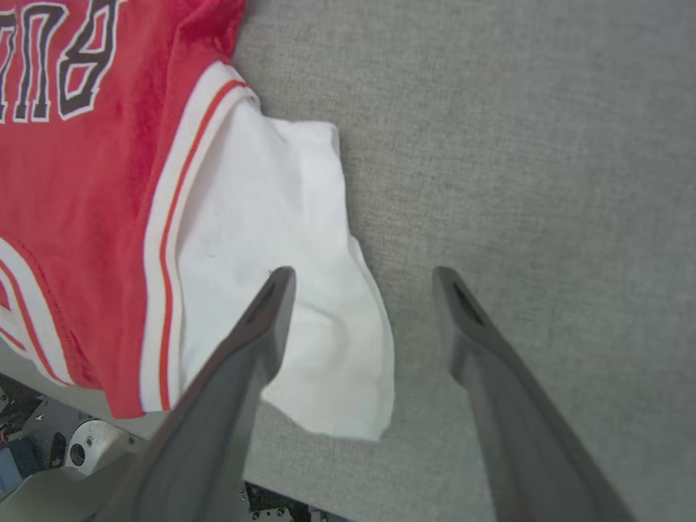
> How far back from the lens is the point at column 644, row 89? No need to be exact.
13 cm
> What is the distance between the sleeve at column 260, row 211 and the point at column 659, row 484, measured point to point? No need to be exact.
19 cm
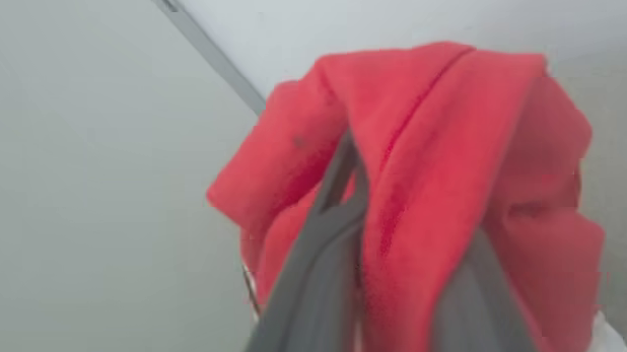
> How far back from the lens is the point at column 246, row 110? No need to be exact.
71 cm
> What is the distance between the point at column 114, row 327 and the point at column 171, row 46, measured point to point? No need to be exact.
32 cm
